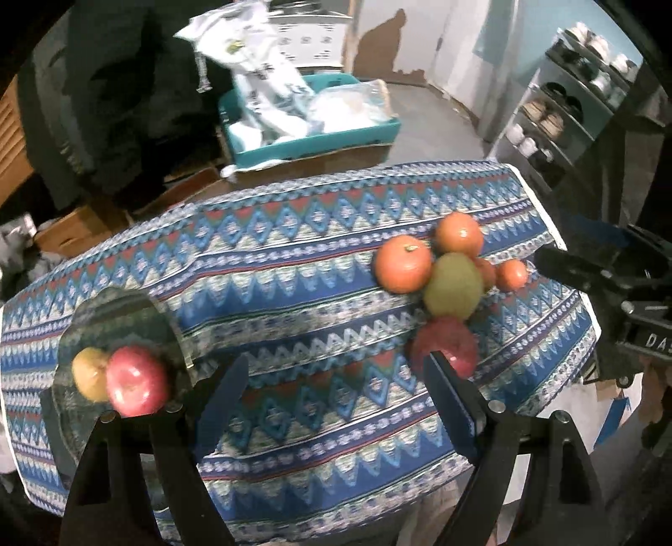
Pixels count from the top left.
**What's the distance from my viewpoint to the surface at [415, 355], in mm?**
about 238 mm

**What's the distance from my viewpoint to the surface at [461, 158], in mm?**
about 1010 mm

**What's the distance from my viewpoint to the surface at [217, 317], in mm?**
about 230 mm

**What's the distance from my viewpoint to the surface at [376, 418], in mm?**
about 227 mm

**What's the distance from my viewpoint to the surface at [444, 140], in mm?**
about 1054 mm

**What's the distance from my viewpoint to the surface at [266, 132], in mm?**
about 438 mm

